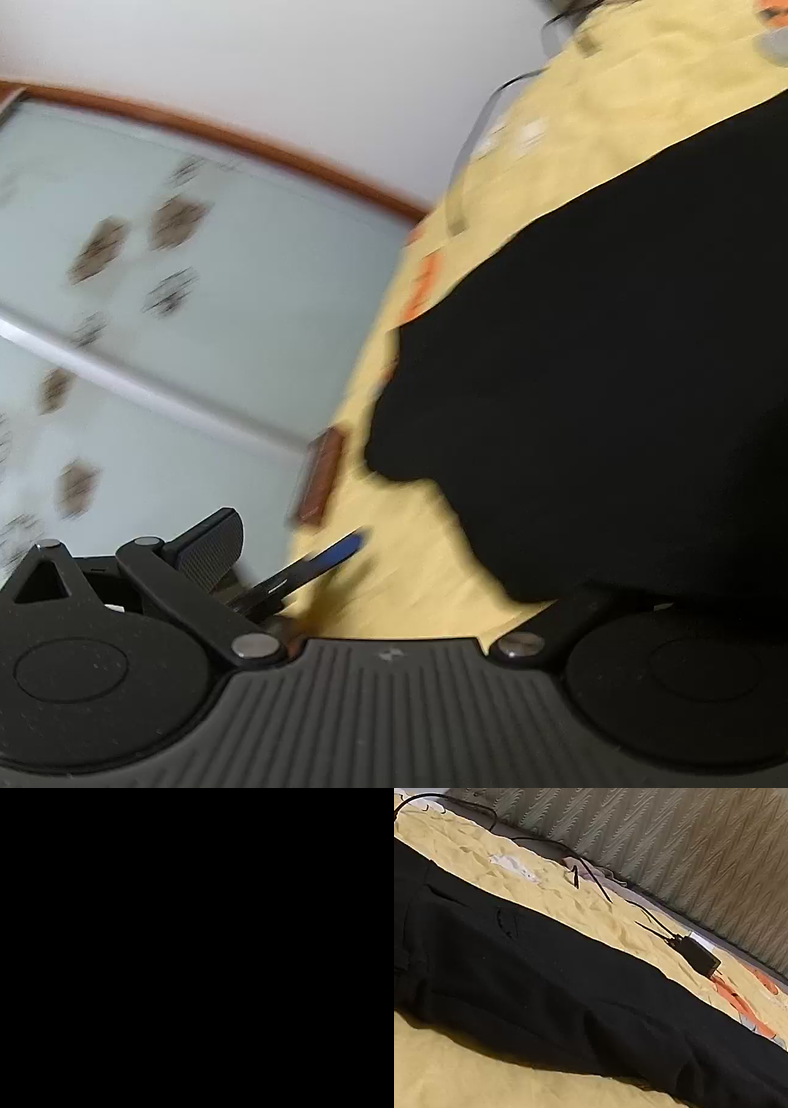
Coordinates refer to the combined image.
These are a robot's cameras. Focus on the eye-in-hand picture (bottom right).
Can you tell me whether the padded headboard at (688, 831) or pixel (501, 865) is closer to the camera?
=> pixel (501, 865)
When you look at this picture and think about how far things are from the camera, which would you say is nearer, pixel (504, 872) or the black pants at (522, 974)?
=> the black pants at (522, 974)
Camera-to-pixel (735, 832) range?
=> 1314 mm
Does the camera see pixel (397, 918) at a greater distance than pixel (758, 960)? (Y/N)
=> N
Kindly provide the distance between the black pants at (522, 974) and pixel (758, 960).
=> 1637 mm
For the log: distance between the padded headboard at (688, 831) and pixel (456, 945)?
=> 1140 mm
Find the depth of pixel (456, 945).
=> 220 mm
